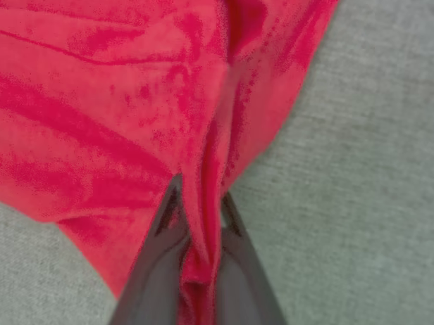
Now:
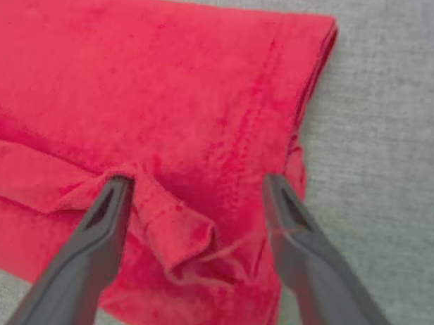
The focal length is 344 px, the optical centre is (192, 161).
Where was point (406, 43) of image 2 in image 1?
out of view
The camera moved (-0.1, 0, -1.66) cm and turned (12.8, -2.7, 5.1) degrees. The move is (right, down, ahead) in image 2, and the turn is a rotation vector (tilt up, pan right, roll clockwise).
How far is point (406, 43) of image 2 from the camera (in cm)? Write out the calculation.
In image 1: out of view, so can't triangulate
Estimated depth ≈ 12.3 cm
